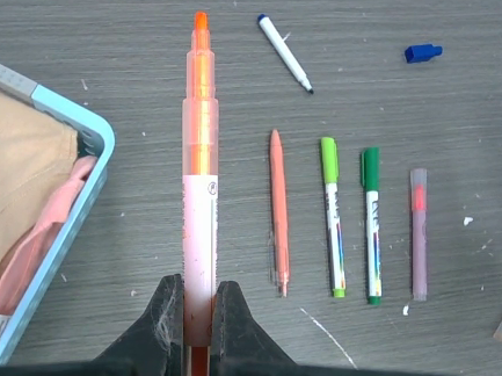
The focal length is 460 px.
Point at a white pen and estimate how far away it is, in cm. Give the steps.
Position in the image: (285, 53)
Opposite edges: (260, 15), (310, 93)
Size in the image = √((310 - 260)² + (93 - 15)²) = 93 px
True size ≈ 8.6 cm
Depth = focal length × true size / size in the image = 460 × 8.6 / 93 = 42.5 cm
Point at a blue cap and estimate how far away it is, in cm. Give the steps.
Position in the image: (424, 53)
Opposite edges: (404, 55), (441, 50)
Size in the image = √((441 - 404)² + (55 - 50)²) = 37 px
True size ≈ 3.5 cm
Depth = focal length × true size / size in the image = 460 × 3.5 / 37 = 43.5 cm
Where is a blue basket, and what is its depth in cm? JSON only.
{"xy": [68, 115], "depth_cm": 30.1}
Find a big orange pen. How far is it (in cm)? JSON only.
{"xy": [198, 186], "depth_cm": 12.0}
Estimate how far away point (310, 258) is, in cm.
39.5
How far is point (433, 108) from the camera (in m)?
0.433
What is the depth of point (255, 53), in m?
0.417
